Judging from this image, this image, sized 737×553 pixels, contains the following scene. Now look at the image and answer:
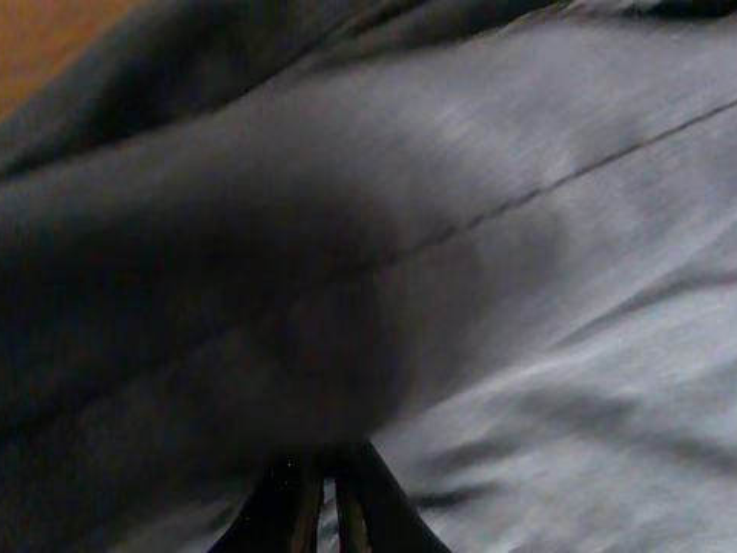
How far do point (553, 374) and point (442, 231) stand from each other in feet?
0.179

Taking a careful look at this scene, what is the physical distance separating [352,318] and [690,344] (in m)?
0.100

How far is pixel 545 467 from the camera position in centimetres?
13.8

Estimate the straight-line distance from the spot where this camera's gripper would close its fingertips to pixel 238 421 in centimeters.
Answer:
2.0

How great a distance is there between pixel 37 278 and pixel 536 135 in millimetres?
108

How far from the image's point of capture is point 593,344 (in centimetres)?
13.8

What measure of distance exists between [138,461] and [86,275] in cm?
3.8

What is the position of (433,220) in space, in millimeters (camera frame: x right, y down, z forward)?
(14, -12, 110)

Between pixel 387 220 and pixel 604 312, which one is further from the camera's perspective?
pixel 604 312

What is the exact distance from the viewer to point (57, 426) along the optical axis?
0.305 ft

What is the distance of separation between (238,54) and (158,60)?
1.7 cm

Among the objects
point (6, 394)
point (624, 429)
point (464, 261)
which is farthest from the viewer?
point (624, 429)

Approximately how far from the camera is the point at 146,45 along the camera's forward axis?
9.7 cm

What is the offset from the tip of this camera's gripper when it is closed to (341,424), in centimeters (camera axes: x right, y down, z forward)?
(0.3, -0.1, 1.6)

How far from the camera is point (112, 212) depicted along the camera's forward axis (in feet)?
0.293

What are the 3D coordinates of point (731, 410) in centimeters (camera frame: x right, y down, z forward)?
(10.5, 3.9, 15.2)

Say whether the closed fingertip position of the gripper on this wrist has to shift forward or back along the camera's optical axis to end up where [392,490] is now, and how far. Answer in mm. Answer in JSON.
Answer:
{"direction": "back", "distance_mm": 27}

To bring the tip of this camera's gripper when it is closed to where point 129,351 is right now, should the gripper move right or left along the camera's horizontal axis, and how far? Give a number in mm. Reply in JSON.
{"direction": "left", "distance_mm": 38}

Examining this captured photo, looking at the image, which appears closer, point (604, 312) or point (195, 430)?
point (195, 430)

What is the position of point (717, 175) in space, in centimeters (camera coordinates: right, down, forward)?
(8.9, -2.6, 13.4)

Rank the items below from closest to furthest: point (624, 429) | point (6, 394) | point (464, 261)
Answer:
1. point (6, 394)
2. point (464, 261)
3. point (624, 429)

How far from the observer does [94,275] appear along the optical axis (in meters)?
0.090

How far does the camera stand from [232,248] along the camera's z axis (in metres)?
0.097

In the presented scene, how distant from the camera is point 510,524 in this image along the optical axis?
0.441 ft

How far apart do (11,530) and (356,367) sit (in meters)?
0.075

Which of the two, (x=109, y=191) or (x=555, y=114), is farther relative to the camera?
(x=555, y=114)

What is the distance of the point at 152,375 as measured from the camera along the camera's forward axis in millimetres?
98
